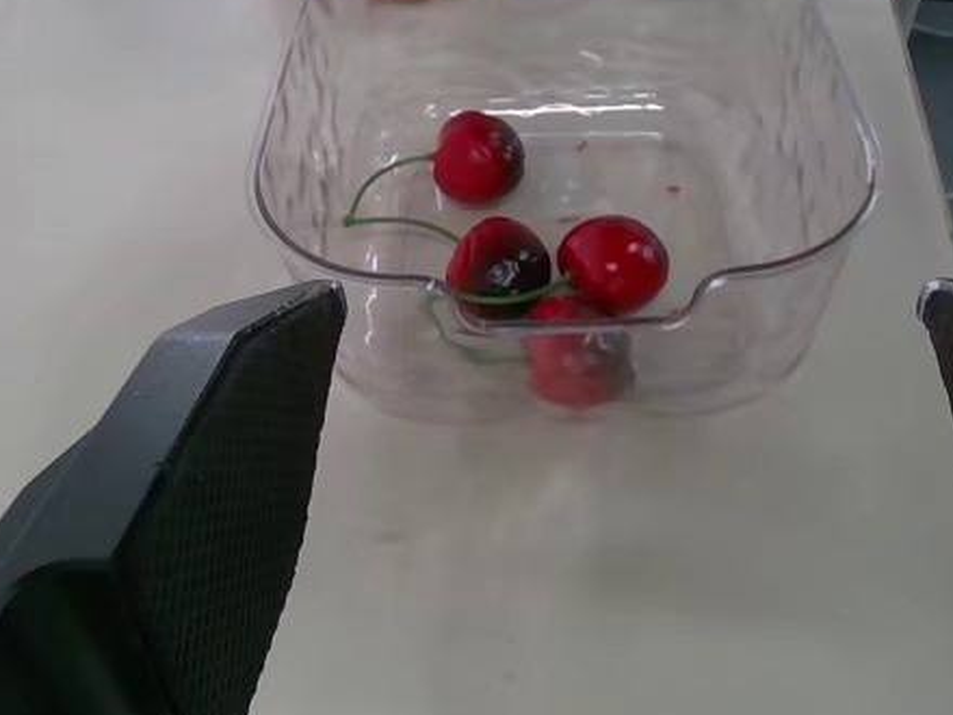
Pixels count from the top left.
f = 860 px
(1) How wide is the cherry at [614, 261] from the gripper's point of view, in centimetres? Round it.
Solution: 3 centimetres
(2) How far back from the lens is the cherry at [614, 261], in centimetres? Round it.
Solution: Somewhere near 24 centimetres.
